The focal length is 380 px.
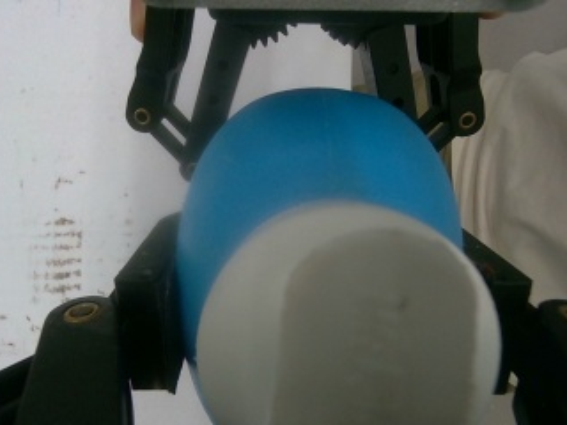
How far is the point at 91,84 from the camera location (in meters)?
0.313

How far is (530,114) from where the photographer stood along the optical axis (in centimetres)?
38.6

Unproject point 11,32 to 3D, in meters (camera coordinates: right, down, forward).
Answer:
(-0.230, -0.152, 0.310)

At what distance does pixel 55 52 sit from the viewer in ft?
1.023

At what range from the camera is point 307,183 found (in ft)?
0.220

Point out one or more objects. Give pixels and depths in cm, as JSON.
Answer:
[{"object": "white cap", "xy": [351, 319], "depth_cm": 5.8}]

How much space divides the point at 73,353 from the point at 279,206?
4.0 cm

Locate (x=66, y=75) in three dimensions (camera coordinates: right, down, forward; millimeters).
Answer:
(-182, -116, 312)

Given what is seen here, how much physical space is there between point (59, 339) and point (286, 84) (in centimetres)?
29.5

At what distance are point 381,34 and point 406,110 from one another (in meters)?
0.023

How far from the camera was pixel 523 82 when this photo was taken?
1.335 feet

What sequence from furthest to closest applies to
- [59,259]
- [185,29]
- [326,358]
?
[59,259] → [185,29] → [326,358]

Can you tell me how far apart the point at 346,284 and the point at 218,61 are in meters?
0.076

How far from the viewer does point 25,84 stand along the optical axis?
1.014 ft

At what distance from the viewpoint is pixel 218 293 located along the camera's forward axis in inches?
2.38

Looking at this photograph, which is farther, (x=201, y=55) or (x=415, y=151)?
(x=201, y=55)

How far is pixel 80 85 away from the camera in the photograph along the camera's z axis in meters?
0.312
